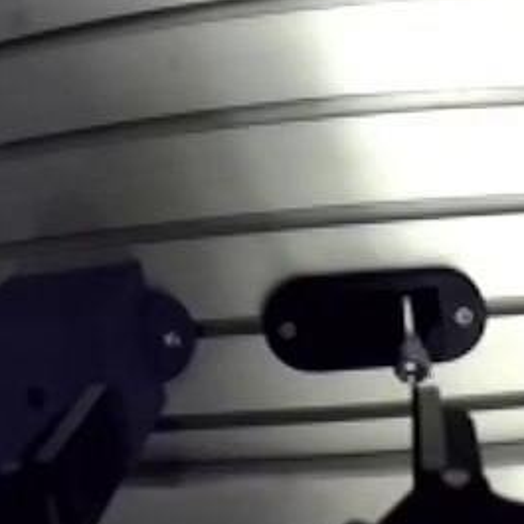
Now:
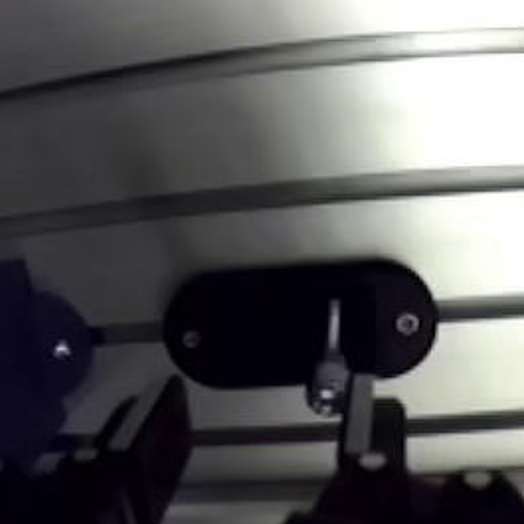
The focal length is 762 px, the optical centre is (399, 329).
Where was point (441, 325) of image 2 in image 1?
[489, 319]
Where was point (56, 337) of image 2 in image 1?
[165, 328]
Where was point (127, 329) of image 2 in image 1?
[225, 324]
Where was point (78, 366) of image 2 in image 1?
[183, 355]
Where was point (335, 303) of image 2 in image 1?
[407, 300]
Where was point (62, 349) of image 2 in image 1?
[171, 338]
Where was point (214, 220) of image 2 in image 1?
[307, 233]
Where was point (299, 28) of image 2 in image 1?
[381, 82]
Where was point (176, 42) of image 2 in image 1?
[281, 89]
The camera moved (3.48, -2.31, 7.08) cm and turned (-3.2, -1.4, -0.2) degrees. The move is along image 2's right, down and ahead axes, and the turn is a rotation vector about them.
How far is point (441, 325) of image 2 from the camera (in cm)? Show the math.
Same point in image 1: (489, 319)
Lens distortion: small
Without the rotation = (489, 319) rotated by (3.2, 1.4, 0.2) degrees = (508, 277)
Parallax in x = 508 − 441 = 67 px
Pixels from centre = 508 − 399 = 109 px
Depth = (focal length × move right − pixels from centre × move ahead) / parallax = (762 × 3.48 − 109 × 7.08) / 67 = (2651.76 − 771.72) / 67 = 1880.04 / 67 = 28.1 cm
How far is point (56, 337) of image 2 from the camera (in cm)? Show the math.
Same point in image 1: (165, 328)
Lens distortion: too large to triangulate
Depth by eye ≈ 28.3 cm
